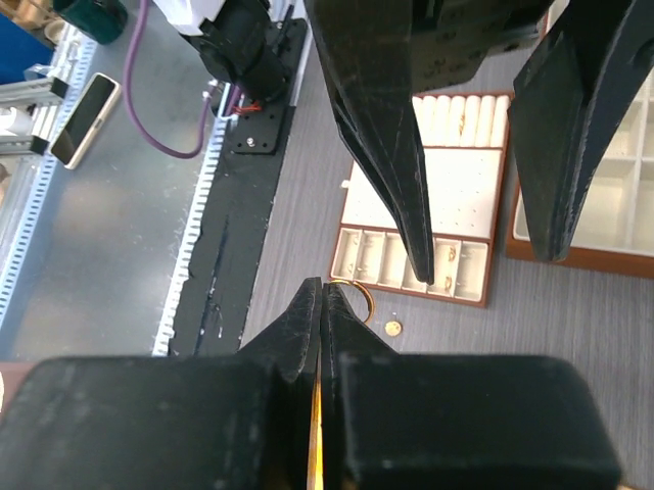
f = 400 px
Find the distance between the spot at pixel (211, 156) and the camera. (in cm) 55cm
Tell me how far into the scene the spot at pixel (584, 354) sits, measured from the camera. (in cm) 33cm
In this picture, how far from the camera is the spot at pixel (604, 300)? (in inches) 13in
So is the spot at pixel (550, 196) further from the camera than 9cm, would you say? Yes
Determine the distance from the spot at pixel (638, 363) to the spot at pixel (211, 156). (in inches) 20in
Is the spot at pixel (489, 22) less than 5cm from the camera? No
